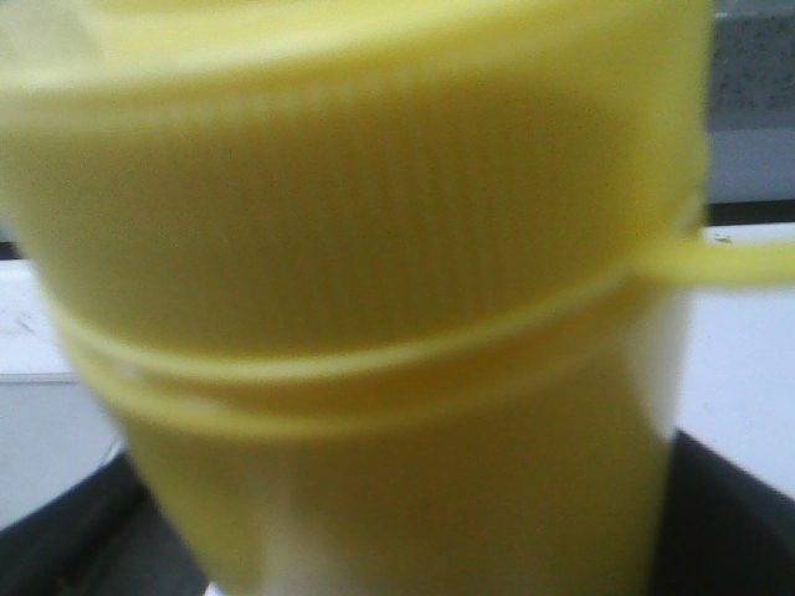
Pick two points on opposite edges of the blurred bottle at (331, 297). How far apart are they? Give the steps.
Physical span ≈ 27.9 cm
Opposite edges: (46, 297), (692, 297)
Apparent span = 692 - 46 = 646 px
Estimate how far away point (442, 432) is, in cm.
11.5
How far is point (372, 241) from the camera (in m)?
0.193
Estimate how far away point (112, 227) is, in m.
0.217
